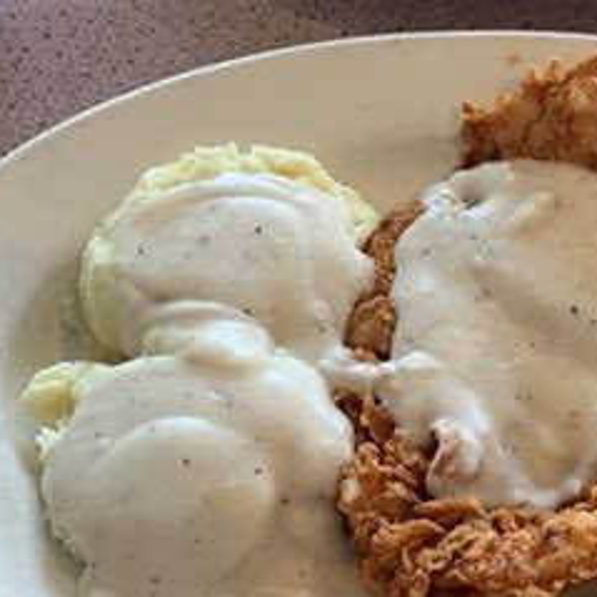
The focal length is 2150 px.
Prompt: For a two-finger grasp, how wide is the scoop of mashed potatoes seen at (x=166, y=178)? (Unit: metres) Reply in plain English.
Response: Something like 0.078 meters.

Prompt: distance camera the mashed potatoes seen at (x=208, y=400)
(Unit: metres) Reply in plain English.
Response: I'd say 0.529 meters.

